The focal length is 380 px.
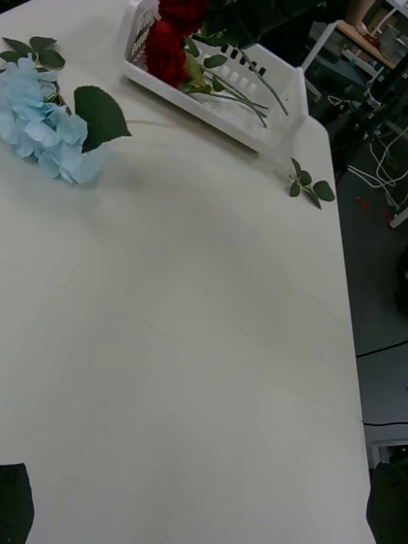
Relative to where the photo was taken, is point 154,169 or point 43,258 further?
point 154,169

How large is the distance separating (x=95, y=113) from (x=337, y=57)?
10.980 feet

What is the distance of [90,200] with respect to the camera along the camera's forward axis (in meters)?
0.499

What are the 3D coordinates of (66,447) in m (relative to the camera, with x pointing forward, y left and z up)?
(0.315, 0.117, -0.149)

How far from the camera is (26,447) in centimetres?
30.2

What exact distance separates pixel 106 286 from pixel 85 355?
0.090 meters

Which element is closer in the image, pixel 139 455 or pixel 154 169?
pixel 139 455

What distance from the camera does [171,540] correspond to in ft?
1.017

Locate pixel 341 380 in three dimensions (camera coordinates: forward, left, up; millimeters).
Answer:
(523, -191, -151)

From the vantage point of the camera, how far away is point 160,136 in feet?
2.195

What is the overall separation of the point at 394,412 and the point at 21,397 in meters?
1.745

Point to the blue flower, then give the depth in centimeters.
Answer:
(39, 121), 44.2 centimeters

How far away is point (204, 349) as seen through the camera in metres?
0.444

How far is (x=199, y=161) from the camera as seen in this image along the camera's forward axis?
0.678m

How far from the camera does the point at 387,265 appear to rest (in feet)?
7.935

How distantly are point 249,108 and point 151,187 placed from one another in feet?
1.484

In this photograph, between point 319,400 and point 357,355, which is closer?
point 319,400

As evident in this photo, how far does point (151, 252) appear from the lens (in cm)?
49.5
